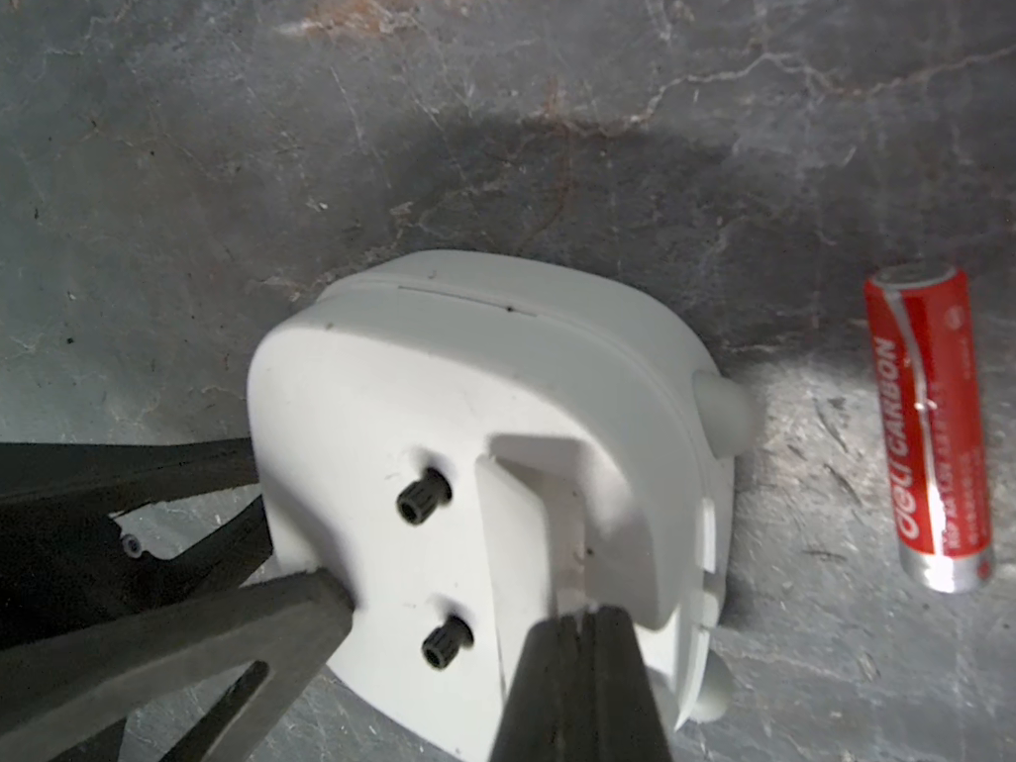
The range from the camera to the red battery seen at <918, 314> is 9.3 centimeters.
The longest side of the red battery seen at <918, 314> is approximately 4.9 centimeters.
